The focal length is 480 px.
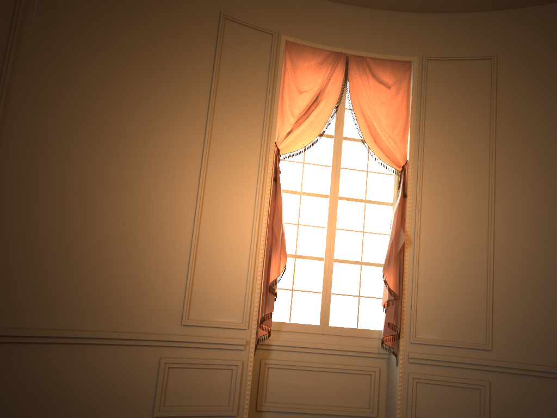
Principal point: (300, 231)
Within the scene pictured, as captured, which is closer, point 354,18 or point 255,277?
point 255,277

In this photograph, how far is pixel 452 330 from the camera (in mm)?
4330

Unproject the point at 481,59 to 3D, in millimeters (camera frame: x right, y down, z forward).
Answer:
(1766, -1685, 4723)

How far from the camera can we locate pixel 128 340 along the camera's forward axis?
3.66m

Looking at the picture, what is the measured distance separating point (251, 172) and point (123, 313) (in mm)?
1621

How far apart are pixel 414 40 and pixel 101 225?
11.4ft

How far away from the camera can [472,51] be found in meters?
4.77

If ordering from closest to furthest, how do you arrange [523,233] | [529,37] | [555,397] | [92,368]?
[92,368]
[555,397]
[523,233]
[529,37]

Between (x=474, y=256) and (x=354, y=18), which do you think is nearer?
(x=474, y=256)

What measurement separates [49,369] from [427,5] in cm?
462

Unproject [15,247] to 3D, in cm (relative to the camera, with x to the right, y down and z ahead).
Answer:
(-188, 11, 318)

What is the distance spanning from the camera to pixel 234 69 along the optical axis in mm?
4412

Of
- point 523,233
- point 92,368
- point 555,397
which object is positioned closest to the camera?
point 92,368

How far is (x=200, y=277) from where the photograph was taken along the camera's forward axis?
405 centimetres

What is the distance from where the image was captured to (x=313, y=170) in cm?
477

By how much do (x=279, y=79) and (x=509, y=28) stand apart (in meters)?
2.32

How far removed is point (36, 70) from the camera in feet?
10.9

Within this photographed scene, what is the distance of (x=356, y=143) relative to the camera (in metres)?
4.89

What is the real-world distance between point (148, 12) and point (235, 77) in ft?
2.89

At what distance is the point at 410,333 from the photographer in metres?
4.37

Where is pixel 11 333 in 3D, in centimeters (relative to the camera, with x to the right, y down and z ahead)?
(-186, 65, 310)

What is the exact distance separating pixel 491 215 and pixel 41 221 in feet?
12.1

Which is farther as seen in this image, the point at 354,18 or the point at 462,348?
the point at 354,18
